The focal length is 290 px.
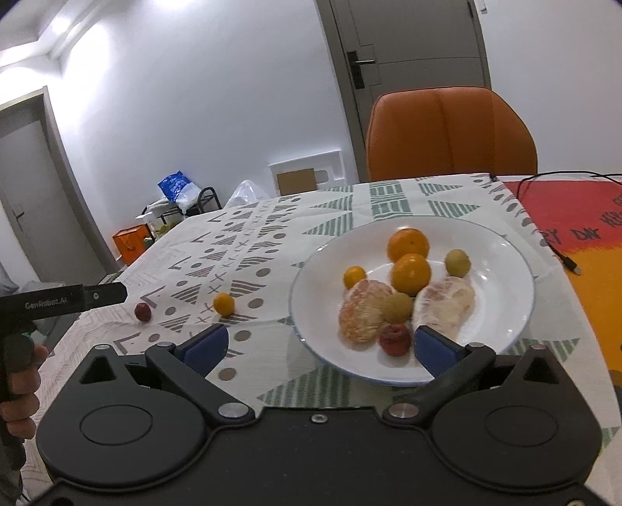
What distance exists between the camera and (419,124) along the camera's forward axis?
26.02 inches

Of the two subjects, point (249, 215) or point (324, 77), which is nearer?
point (249, 215)

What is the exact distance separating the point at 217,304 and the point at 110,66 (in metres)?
2.429

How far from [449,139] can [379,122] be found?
202mm

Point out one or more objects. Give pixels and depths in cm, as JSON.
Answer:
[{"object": "white plate", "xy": [505, 272], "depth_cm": 21.2}, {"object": "orange chair", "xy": [451, 132], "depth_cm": 66.9}]

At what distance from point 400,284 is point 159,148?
216.6cm

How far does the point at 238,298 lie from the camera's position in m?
0.320

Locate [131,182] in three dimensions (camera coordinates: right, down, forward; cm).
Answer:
(-158.1, -62.2, 200.6)

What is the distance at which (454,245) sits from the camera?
26.9 cm

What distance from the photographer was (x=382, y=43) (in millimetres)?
1241

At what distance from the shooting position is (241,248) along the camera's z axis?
42.5cm

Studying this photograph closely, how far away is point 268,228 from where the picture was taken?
0.453 m

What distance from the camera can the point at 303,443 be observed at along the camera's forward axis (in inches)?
1.86

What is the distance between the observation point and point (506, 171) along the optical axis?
628 mm

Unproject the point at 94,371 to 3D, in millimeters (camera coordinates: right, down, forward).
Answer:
(-69, 35, 63)

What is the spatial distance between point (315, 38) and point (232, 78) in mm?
556

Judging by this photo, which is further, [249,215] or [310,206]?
[249,215]
